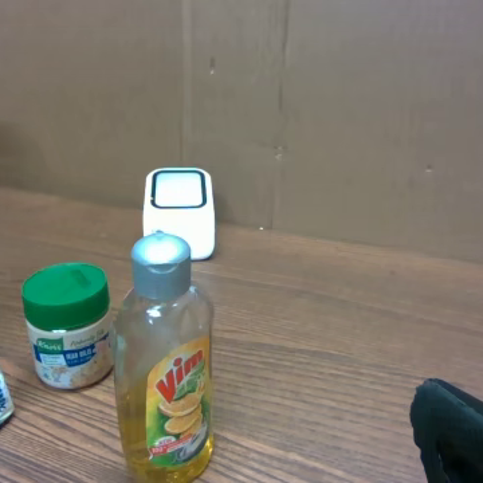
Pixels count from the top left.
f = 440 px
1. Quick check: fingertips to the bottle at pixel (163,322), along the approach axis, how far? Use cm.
~11.7 centimetres
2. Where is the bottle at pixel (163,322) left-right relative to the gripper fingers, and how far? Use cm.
2.3 centimetres left
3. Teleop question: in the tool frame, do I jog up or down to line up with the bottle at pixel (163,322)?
down
